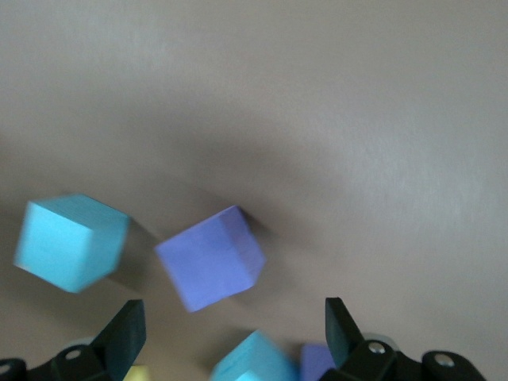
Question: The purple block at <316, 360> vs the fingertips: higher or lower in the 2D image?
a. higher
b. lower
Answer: b.

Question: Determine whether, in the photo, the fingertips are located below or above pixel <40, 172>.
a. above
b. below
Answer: b.

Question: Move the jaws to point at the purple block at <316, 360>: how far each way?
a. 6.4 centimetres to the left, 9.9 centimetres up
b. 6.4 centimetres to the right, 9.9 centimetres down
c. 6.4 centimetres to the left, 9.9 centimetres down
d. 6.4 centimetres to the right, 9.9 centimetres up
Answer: b.

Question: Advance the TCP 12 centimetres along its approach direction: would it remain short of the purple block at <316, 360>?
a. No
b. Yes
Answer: a.

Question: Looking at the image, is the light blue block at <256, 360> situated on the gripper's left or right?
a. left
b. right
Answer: b.

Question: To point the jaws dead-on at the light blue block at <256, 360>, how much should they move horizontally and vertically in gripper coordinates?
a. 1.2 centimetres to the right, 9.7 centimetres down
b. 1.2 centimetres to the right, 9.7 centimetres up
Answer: a.

